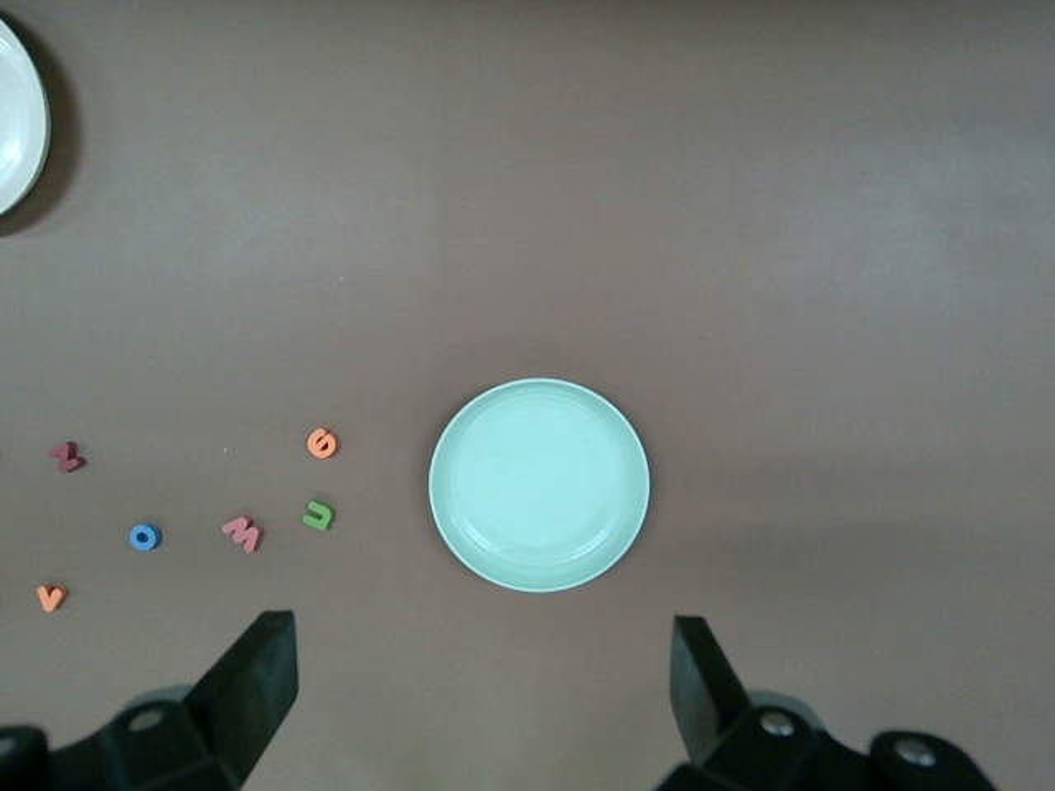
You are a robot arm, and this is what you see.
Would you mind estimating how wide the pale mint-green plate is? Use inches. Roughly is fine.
8 inches

